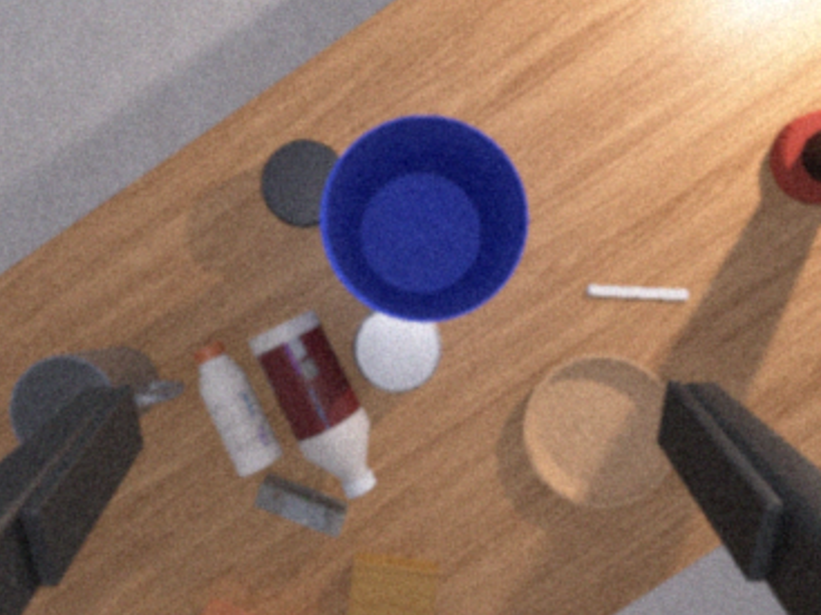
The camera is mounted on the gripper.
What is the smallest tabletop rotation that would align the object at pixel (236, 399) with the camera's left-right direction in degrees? 64 degrees
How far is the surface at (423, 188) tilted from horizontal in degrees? 0 degrees
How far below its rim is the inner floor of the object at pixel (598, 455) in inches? 0.5 inches
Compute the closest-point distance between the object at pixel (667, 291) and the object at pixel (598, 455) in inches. 2.2 inches
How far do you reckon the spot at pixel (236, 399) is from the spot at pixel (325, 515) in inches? 5.5 inches
